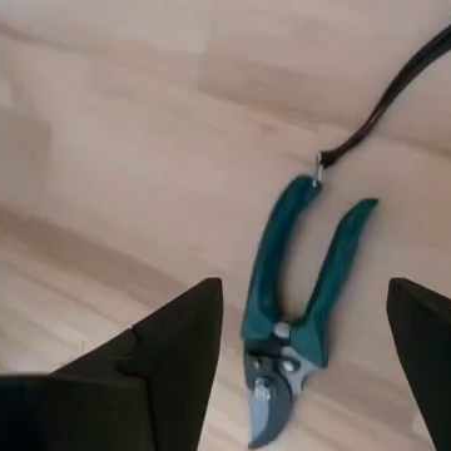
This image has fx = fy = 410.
In this wrist-cam shot, should you move up or down to point straight at the shears at column 308, row 338?
Options: down | up
down
In the approach direction, what's the distance between the fingertips and the shears at column 308, row 338?
Options: 80 millimeters | 586 millimeters | 155 millimeters | 301 millimeters
80 millimeters
